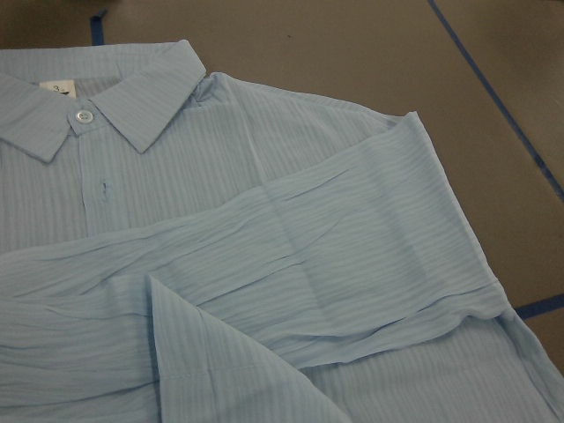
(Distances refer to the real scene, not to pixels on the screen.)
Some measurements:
The straight-line distance between point (492, 95) and point (266, 236) is 13 inches.
The straight-line distance between point (536, 203) and point (55, 253) is 16 inches.
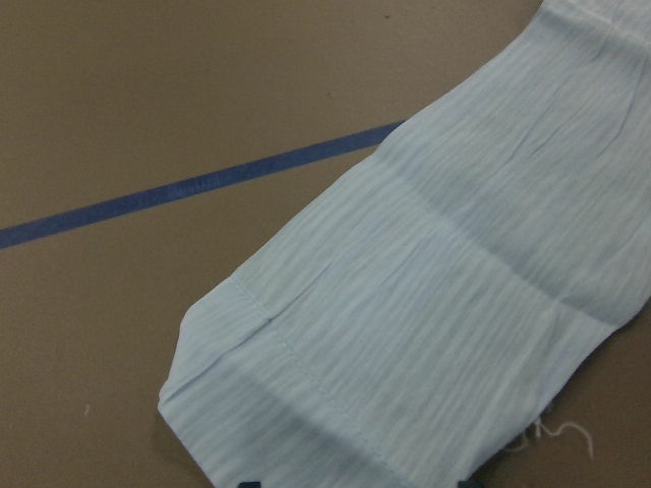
The straight-line distance between point (410, 269) and point (498, 459) is 3 inches.
The straight-line distance between point (349, 33) and point (64, 73) is 6 inches.
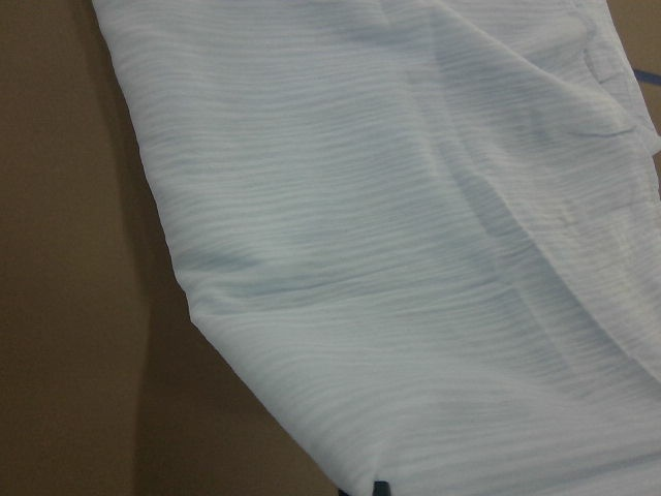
The straight-line distance between point (332, 33) and point (145, 138) is 5 inches.
The straight-line distance between point (135, 274) and point (360, 467) is 6 inches.
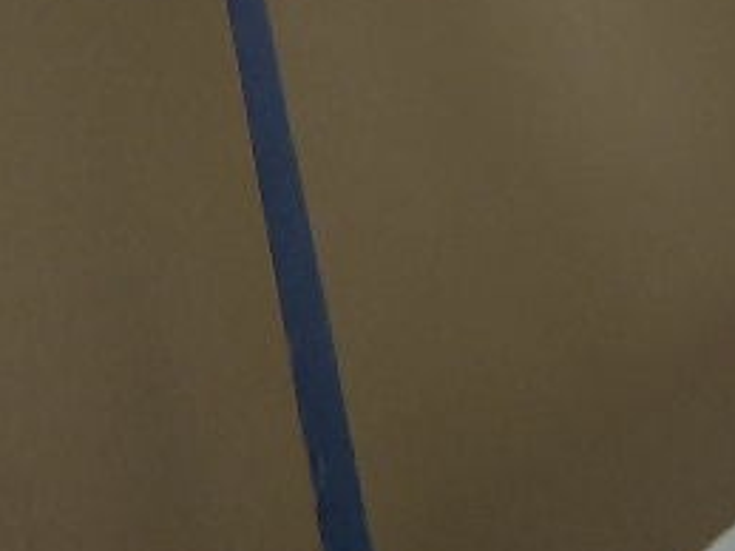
The straight-line distance between point (415, 268) and point (495, 498) is 2 inches.
The straight-line distance between point (588, 498) and point (55, 63) is 7 inches.
